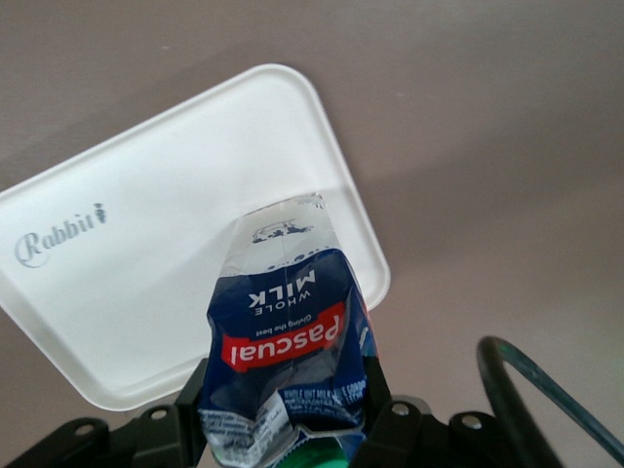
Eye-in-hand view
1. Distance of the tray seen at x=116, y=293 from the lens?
315 millimeters
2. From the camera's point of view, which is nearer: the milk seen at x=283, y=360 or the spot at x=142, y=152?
the milk seen at x=283, y=360
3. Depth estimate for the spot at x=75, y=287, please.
310 millimeters
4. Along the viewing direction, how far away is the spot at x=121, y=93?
267 millimeters
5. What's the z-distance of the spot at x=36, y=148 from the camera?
275 millimeters
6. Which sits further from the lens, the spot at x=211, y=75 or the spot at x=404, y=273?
the spot at x=404, y=273
